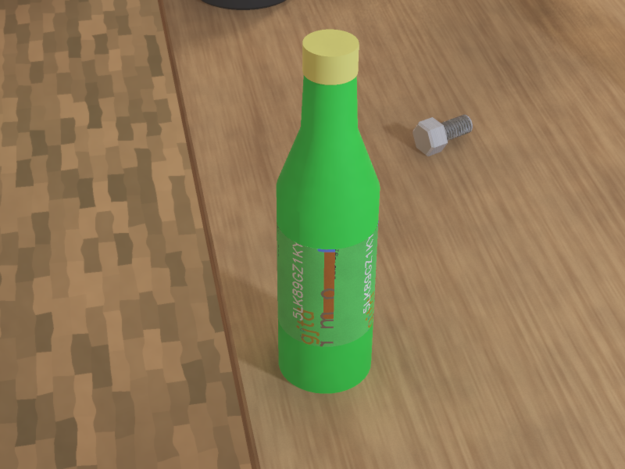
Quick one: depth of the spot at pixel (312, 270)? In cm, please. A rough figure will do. The depth is 70 cm.
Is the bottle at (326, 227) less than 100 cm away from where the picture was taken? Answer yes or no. yes
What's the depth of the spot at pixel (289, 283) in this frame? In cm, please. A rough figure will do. Somewhere near 72 cm.
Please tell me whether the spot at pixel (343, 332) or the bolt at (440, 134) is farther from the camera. I'd go with the bolt at (440, 134).
